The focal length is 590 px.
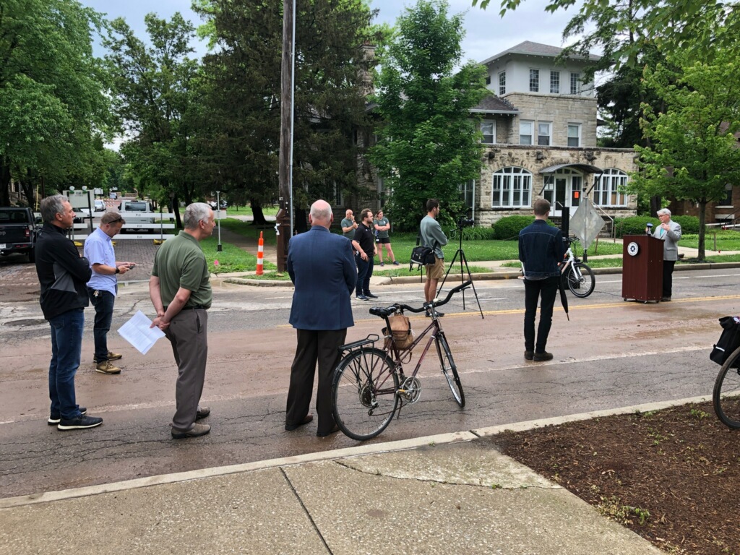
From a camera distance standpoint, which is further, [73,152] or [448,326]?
[73,152]

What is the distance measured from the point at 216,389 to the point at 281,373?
87 centimetres

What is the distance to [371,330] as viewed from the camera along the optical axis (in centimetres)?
946

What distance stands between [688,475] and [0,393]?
656 cm

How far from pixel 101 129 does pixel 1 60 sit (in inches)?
300

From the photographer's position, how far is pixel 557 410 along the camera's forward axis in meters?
5.67

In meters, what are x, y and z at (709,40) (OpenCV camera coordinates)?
(3.69, -2.58, 6.36)

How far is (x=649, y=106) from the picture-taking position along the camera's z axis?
20.9 meters

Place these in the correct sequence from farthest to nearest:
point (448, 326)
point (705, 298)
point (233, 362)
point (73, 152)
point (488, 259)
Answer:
point (73, 152) → point (488, 259) → point (705, 298) → point (448, 326) → point (233, 362)

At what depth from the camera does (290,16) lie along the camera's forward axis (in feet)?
55.4

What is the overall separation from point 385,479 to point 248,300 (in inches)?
381

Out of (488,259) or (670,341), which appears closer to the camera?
(670,341)

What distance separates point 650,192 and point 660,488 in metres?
19.9

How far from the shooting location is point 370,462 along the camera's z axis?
4285 millimetres

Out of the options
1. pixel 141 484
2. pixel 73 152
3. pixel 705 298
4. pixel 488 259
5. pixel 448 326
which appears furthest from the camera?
pixel 73 152

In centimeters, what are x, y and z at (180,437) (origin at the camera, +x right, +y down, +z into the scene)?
(-160, 135, 494)

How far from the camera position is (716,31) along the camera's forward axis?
6562 mm

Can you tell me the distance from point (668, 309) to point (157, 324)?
400 inches

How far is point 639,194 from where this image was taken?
908 inches

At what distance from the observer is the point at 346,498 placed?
3.72 meters

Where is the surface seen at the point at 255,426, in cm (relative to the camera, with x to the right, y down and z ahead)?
(-103, 133, 525)

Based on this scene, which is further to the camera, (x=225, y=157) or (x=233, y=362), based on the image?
(x=225, y=157)

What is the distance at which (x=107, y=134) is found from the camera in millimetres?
39969
